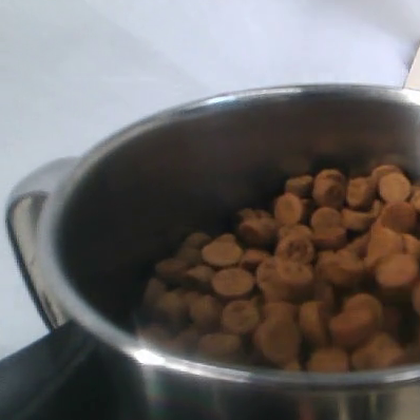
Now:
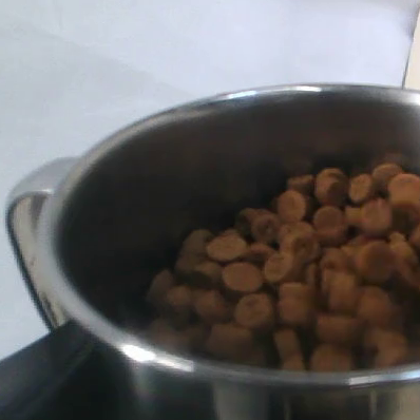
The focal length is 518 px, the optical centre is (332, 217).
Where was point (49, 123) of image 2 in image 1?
[50, 87]
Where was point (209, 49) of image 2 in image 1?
[219, 44]
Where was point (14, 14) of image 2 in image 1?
out of view
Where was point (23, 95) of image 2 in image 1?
[29, 54]
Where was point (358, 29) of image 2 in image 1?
[359, 53]
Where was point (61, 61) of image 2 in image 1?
[74, 28]
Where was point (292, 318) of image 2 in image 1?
moved
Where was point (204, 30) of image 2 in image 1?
[217, 25]
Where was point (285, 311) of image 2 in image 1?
moved
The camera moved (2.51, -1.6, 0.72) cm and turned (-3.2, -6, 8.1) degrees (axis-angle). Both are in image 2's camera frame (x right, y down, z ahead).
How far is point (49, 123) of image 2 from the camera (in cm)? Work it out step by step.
In image 1: (50, 87)
Lens distortion: small
With the camera's turn undone = (50, 87) rotated by (3.2, 6, -8.1) degrees = (97, 99)
Parallax in x = 97 − 49 = 48 px
Pixels from centre = 97 − 332 = -235 px
Depth = (focal length × move right − pixels from centre × move ahead) ÷ parallax = (518 × 2.51 − (-235) × 0.72) ÷ 48 = (1300.18 − (-169.2)) ÷ 48 = 1469.38 ÷ 48 = 30.6 cm
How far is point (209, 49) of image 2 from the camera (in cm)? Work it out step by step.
In image 1: (219, 44)
Lens distortion: small
With the camera's turn undone = (219, 44) rotated by (3.2, 6, -8.1) degrees = (248, 29)
Parallax in x = 248 − 209 = 39 px
Pixels from centre = 248 − 332 = -84 px
Depth = (focal length × move right − pixels from centre × move ahead) ÷ parallax = (518 × 2.51 − (-84) × 0.72) ÷ 39 = (1300.18 − (-60.48)) ÷ 39 = 1360.66 ÷ 39 = 34.9 cm
